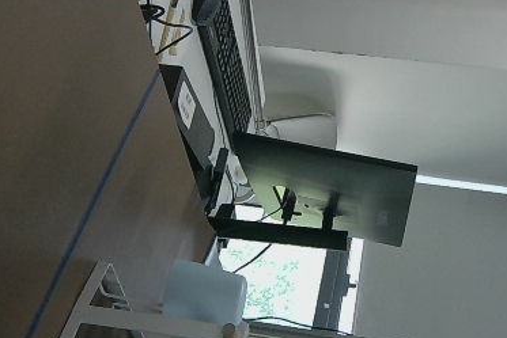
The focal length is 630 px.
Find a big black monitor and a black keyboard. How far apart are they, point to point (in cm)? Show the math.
Big black monitor: at (318, 189), depth ≈ 118.3 cm
Black keyboard: at (210, 11), depth ≈ 120.5 cm
Offset in the image plane ≈ 39.7 cm
Depth offset = 120.5 - 118.3 = 2.2 cm
Straight-line distance = √(offset in the image plane² + depth offset²) = √(39.7² + 2.2²) = 39.8 cm
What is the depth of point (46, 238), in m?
0.593
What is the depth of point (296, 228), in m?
1.262
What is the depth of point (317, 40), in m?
2.472
